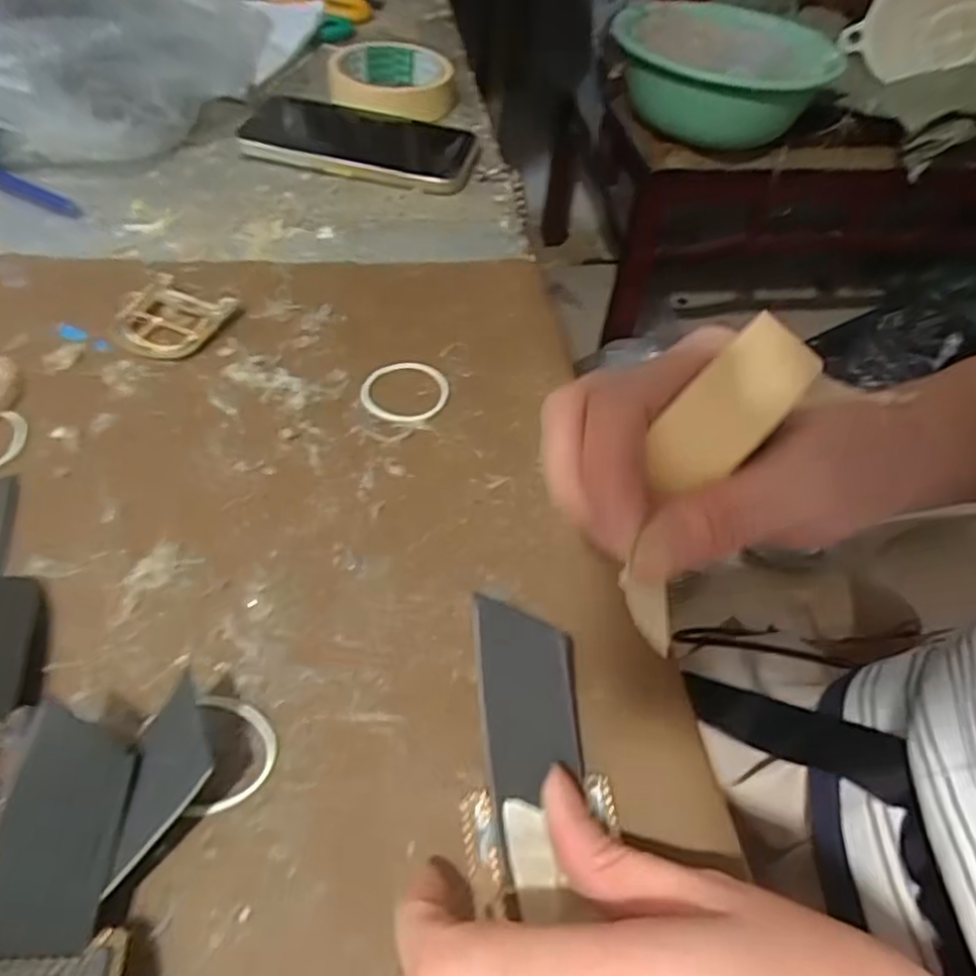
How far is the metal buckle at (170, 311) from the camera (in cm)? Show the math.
Edges: (123, 304), (216, 335)
Real size ~ 5.0 cm
Apparent size = sqrt((216 - 123)**2 + (335 - 304)**2) = 98 px
Focal length ~ 700 px
Distance from the camera = focal length * real size / apparent size = 700 * 5.0 / 98 = 35.7 cm
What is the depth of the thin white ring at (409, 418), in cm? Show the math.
Edges: (359, 394), (449, 394)
Real size ~ 4.4 cm
Apparent size = 449 - 359 = 90 px
Distance from the camera = focal length * real size / apparent size = 700 * 4.4 / 90 = 34.2 cm
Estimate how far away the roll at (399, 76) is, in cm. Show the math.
Edges: (327, 66), (456, 89)
Real size ~ 10.1 cm
Apparent size = sqrt((456 - 327)**2 + (89 - 66)**2) = 131 px
Distance from the camera = focal length * real size / apparent size = 700 * 10.1 / 131 = 54.0 cm
